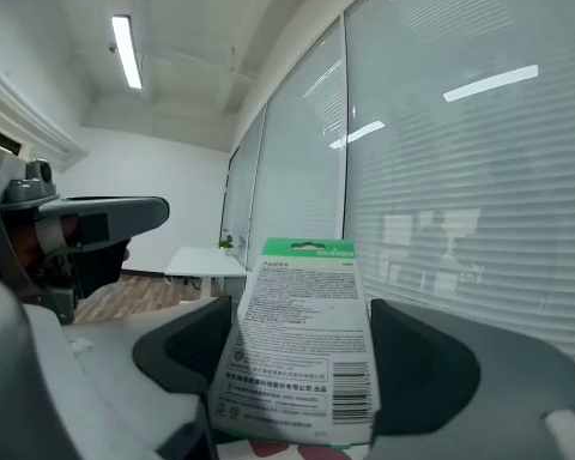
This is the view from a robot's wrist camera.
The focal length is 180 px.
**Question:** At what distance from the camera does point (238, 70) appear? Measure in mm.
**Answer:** 1981 mm.

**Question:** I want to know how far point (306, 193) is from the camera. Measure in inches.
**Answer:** 30.9 in.

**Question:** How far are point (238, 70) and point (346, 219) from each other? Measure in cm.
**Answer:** 276.3 cm.

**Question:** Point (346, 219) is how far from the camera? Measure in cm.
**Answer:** 56.3 cm.

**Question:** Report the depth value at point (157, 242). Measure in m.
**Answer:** 2.789 m.

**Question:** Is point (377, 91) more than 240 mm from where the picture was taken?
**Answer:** Yes.

